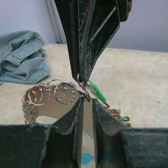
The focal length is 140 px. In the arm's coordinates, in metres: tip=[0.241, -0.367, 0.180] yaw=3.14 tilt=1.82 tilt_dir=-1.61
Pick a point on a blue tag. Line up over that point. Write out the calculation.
Blue tag: pixel (84, 159)
Where the gripper would land: (88, 101)
Offset right in the picture ~ -0.031 m
Offset up in the picture ~ 0.009 m (measured parallel to the ground, though from here the point appears below the landing spot)
Picture right, in the arm's axes = (cos(yaw), sin(yaw)) = (cos(3.14), sin(3.14)) = (-1.000, 0.002)
Picture up, in the arm's axes = (-sin(yaw), cos(yaw)) = (-0.002, -1.000)
Move = offset right * picture right + offset up * picture up = -0.031 * (-1.000, 0.002) + 0.009 * (-0.002, -1.000) = (0.031, -0.009) m
Goal = tip + move = (0.241, -0.367) + (0.031, -0.009) = (0.272, -0.376) m
Length of the move = sqrt(0.031**2 + (-0.009)**2) = 0.032 m
Lined up before moving (within 0.02 m)? 0.032 >= 0.02, so no
